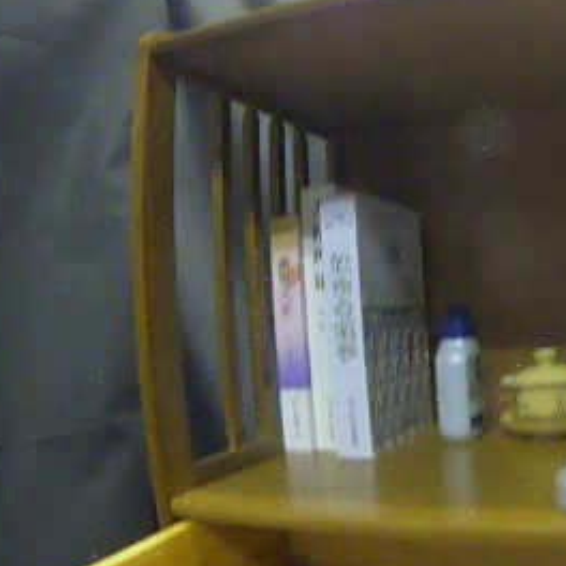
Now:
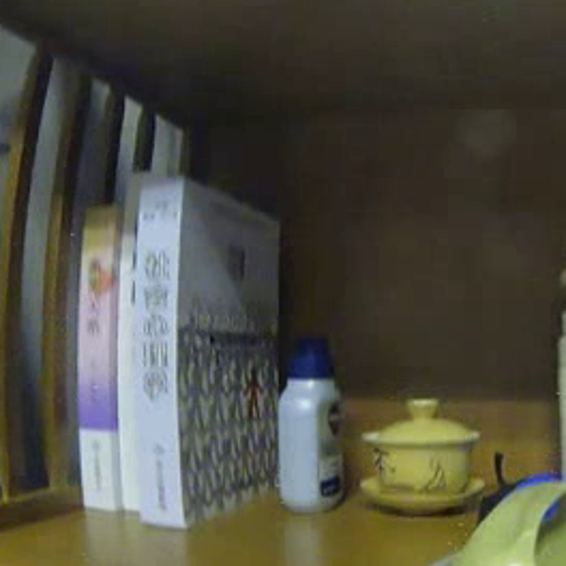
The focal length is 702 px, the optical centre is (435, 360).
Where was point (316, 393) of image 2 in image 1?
[463, 349]
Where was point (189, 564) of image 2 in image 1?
[377, 485]
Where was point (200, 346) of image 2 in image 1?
[376, 320]
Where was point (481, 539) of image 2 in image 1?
out of view
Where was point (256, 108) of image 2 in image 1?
[386, 121]
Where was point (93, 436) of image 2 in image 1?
[292, 394]
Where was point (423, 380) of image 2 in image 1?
[544, 334]
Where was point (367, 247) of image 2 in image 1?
[490, 229]
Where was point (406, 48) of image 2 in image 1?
[508, 76]
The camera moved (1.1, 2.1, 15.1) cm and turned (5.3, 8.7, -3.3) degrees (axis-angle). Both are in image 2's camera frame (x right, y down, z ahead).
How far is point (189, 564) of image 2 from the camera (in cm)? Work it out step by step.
Match in image 1: (377, 485)
Lens distortion: too large to triangulate
Depth ~ 33.6 cm
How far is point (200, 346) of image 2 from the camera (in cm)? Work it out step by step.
Match in image 1: (376, 320)
Lens distortion: too large to triangulate
Depth ~ 43.9 cm
